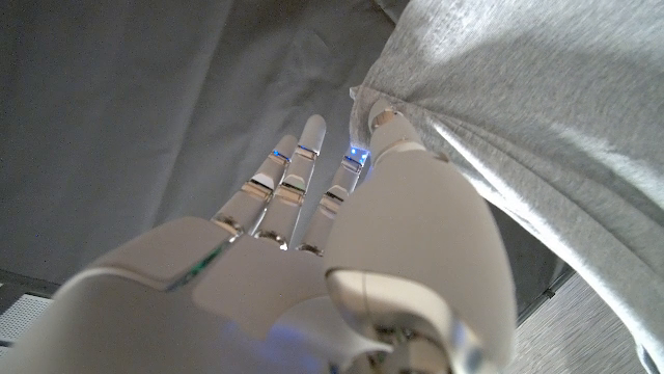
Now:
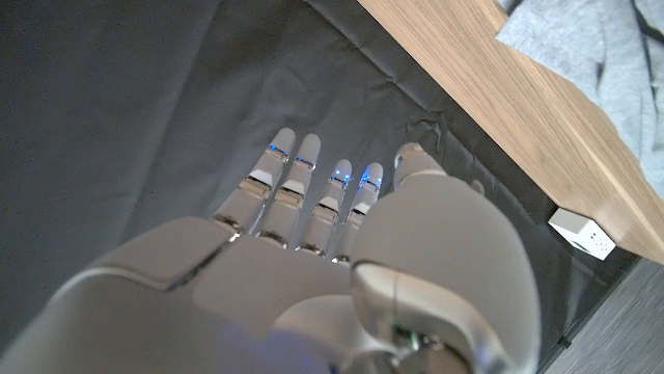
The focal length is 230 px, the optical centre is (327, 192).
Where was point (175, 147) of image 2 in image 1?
[210, 107]
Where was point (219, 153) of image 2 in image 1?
[249, 114]
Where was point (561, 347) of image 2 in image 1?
[545, 297]
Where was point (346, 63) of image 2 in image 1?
[369, 25]
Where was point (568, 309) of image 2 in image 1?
[556, 265]
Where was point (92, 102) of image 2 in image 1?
[134, 63]
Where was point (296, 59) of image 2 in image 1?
[322, 21]
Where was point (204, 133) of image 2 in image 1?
[236, 95]
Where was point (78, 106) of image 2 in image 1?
[121, 67]
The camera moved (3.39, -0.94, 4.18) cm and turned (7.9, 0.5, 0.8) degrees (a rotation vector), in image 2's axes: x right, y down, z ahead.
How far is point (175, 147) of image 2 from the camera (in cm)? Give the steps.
Same point in image 1: (210, 107)
Lens distortion: small, but non-square pixels can throw off triangulation
Depth by eye ≈ 35.5 cm
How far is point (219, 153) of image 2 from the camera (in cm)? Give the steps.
Same point in image 1: (249, 114)
Lens distortion: small
With the camera's turn undone = (249, 114) rotated by (-7.9, -0.5, -0.8) degrees = (249, 149)
Shift in x = 249 − 219 = 30 px
Pixels from centre = 249 − 327 = -78 px
Depth = (focal length × move right − pixels from centre × move ahead) ÷ shift = (230 × 3.39 − (-78) × 4.18) ÷ 30 = (779.7 − (-326.04)) ÷ 30 = 1105.74 ÷ 30 = 36.9 cm
